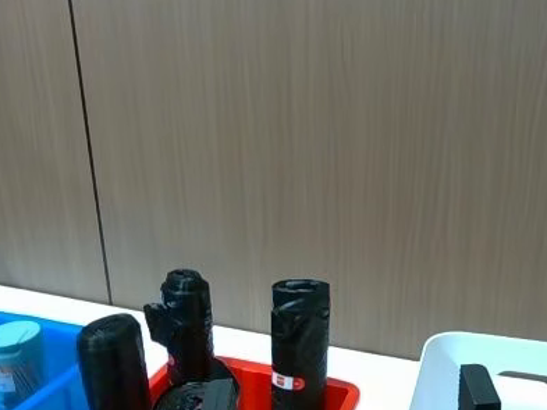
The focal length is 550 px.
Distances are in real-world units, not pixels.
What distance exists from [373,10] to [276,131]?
0.16m

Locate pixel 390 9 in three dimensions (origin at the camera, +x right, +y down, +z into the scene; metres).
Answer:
(0.111, -0.186, 0.513)

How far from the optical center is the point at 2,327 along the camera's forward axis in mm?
546

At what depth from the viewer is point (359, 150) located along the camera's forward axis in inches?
22.45

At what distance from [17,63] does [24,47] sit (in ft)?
0.08

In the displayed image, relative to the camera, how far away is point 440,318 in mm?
592

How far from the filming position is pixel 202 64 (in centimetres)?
61.8

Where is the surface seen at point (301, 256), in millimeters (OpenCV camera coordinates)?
(34, 60, 639)

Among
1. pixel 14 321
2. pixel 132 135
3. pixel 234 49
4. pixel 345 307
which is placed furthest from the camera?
pixel 132 135

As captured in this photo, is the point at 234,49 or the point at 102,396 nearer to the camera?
the point at 102,396

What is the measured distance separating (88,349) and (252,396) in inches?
7.26

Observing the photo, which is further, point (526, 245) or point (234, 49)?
point (234, 49)

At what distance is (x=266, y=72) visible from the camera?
1.932 feet

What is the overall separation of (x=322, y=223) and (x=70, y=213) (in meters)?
0.35

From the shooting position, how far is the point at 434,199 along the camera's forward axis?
0.55 meters

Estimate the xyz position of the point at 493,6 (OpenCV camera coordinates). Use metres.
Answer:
(0.196, -0.178, 0.471)

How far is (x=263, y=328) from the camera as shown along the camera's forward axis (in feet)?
2.27

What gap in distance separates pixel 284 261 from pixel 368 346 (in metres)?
0.14

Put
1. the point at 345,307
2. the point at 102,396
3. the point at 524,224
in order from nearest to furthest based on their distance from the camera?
the point at 102,396
the point at 524,224
the point at 345,307

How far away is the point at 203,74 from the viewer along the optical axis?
24.44 inches

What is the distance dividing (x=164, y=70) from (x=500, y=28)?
0.36m

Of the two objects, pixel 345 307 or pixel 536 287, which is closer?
pixel 536 287

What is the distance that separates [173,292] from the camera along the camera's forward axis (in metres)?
0.46
